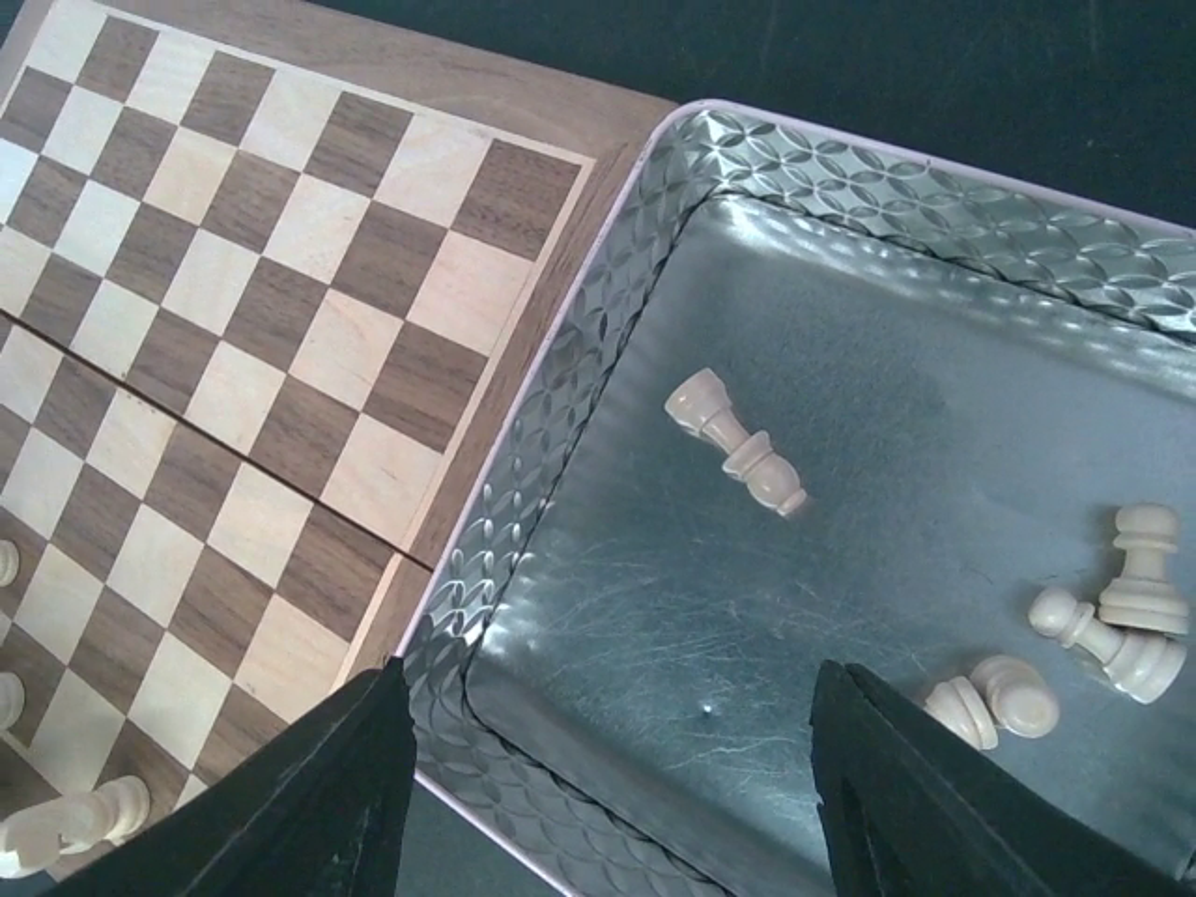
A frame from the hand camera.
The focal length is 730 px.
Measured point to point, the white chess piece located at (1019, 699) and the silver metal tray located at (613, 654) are 0.10 m apart.
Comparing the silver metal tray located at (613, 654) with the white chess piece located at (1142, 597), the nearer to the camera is the white chess piece.
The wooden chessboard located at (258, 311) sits 0.23 m from the camera.
